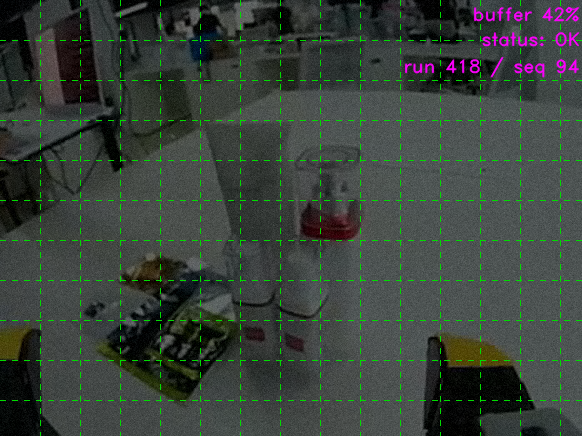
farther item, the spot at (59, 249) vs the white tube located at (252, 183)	the spot at (59, 249)
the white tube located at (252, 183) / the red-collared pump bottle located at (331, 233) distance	6.2 cm
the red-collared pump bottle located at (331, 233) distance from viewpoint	22.0 cm
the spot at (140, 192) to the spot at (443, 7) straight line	427.1 cm
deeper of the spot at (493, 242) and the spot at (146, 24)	the spot at (146, 24)
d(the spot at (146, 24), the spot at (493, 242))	558.1 cm
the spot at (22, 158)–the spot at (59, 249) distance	24.1 cm
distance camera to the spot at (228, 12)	479.6 cm
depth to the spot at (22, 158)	52.3 cm
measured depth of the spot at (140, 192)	60.3 cm
